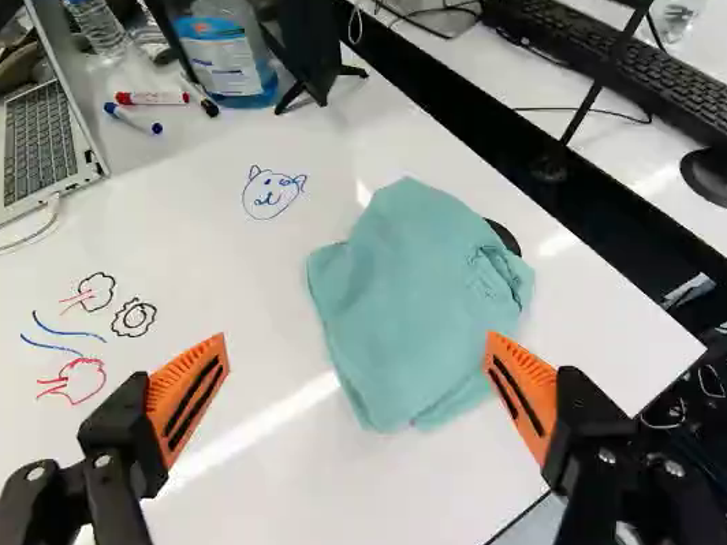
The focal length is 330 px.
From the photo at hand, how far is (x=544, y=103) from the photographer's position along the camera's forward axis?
439mm

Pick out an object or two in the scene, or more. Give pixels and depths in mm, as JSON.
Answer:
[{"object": "counter", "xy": [273, 501], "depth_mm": 251}, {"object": "bunched green towel", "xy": [417, 303], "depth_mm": 285}]

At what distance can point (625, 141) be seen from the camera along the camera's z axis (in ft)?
1.312

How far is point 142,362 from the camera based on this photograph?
30.9 cm

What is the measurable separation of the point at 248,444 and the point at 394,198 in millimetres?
257

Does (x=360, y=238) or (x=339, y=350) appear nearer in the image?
(x=339, y=350)

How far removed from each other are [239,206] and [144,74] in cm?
38.3

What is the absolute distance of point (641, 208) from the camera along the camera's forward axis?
0.362 meters

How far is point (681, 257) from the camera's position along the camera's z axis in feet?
1.152

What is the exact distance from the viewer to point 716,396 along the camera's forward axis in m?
0.780

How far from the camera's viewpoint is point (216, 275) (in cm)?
35.1

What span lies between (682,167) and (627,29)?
174mm

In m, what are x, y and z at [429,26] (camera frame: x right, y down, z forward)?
(0.110, -0.408, 0.535)

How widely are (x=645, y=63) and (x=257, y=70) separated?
51.8 centimetres

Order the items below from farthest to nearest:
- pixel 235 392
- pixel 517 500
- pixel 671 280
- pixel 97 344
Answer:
pixel 671 280
pixel 97 344
pixel 235 392
pixel 517 500

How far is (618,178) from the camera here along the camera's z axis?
0.374 meters

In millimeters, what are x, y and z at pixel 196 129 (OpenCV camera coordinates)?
(-246, -211, 469)

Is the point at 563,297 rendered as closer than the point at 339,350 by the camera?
No
